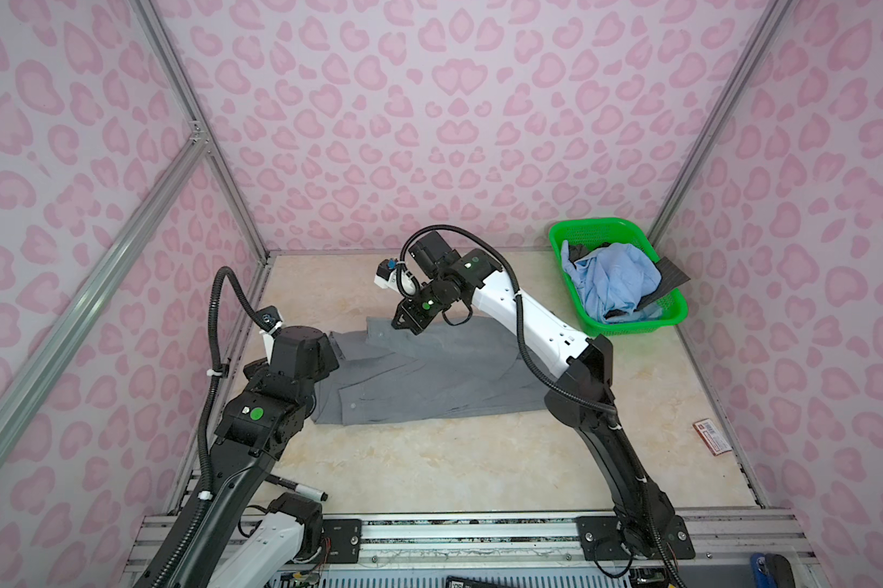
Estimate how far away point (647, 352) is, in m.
0.994
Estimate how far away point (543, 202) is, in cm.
113.8
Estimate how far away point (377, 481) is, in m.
0.823
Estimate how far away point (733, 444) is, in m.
0.907
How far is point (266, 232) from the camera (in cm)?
120.5
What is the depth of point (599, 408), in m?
0.622
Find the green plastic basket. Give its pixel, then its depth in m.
(587, 230), 1.184 m
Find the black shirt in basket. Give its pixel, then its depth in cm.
(671, 277), 100.9 cm
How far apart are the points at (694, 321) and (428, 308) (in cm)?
77.4
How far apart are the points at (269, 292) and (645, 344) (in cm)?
101.6
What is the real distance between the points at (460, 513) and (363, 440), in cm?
24.8
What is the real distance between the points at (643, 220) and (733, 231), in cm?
27.4
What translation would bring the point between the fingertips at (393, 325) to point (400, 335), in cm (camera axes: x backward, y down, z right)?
-2.1, 2.4, 1.3
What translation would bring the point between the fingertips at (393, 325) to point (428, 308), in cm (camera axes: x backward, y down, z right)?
9.4, -4.0, 7.3
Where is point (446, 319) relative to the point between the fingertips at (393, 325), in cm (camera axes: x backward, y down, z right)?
7.5, -2.0, 10.8
